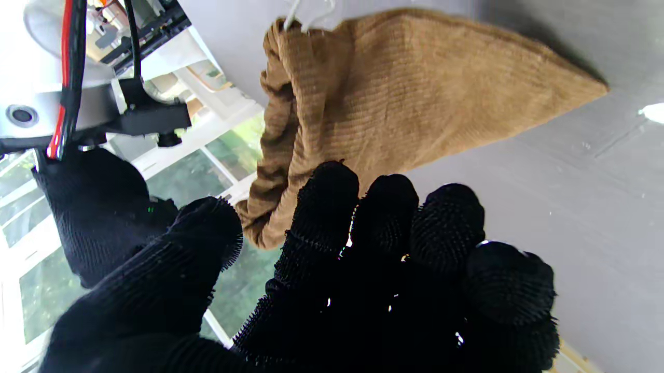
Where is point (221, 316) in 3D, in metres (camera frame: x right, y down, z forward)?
(-0.197, 0.226, 0.540)

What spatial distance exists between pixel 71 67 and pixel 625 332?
544 millimetres

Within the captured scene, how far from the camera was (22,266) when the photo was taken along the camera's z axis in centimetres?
68.4

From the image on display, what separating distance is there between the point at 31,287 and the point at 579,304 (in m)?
1.039

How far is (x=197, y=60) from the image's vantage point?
98.4cm

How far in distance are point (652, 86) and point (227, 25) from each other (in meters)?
0.661

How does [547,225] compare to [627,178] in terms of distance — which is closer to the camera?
[627,178]

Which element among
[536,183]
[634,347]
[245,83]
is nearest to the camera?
[536,183]

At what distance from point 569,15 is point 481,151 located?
0.144 meters

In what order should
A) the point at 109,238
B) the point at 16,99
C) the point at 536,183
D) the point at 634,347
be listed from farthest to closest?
the point at 634,347, the point at 536,183, the point at 109,238, the point at 16,99

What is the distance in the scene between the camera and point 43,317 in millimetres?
596

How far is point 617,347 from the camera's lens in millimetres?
338

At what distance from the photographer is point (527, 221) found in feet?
1.022

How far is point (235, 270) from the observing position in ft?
1.890

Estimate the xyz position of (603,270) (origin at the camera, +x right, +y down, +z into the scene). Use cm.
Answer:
(27.4, 7.1, 27.5)

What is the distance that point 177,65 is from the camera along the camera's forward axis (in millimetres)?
970

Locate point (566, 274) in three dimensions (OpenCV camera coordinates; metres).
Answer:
(0.278, 0.087, 0.322)

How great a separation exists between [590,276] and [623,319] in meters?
0.063

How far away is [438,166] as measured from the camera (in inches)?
14.55

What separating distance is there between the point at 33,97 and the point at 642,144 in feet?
1.172

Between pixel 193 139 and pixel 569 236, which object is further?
pixel 193 139

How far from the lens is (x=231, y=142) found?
774 millimetres

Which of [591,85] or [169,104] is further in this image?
[169,104]
